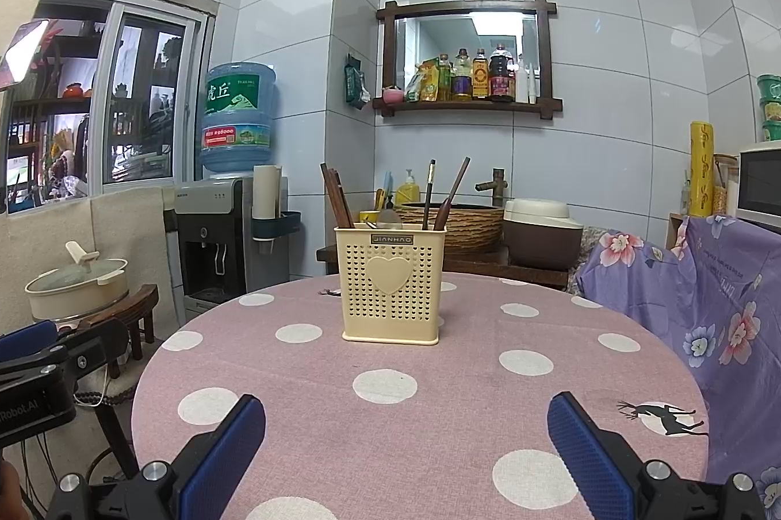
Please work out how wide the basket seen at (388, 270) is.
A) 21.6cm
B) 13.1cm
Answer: B
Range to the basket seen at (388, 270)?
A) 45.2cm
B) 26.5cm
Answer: A
